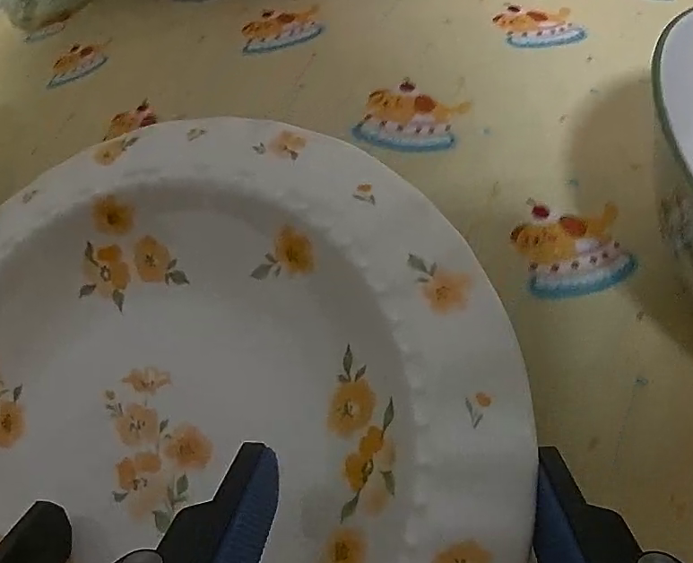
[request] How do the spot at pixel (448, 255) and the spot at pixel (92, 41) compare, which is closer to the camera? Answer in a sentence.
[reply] The spot at pixel (448, 255) is nearer the lens.
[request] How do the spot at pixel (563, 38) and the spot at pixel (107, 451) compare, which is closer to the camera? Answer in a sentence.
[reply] The spot at pixel (107, 451) is nearer the lens.
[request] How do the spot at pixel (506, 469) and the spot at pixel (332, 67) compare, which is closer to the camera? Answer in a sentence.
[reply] The spot at pixel (506, 469) is nearer the lens.
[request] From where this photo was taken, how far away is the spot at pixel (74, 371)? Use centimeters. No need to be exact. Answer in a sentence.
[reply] The depth is 16 centimeters.
